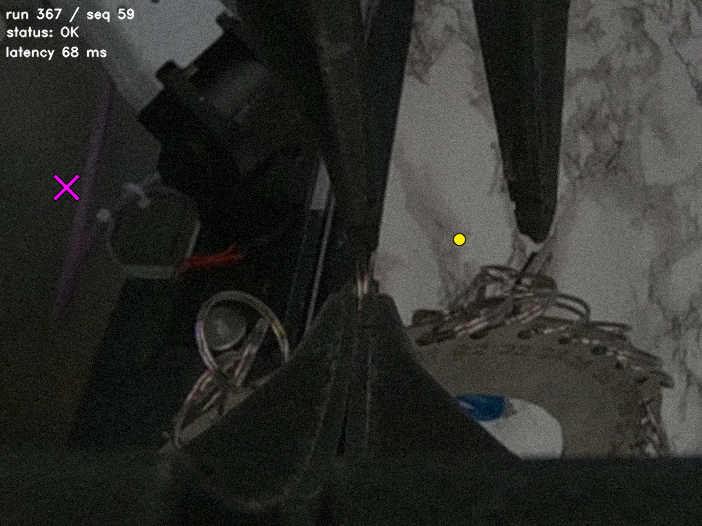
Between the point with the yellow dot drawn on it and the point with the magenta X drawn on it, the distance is 11.6 inches.
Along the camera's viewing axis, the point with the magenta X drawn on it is 24.1 inches out.
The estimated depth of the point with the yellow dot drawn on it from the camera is 20.8 inches.
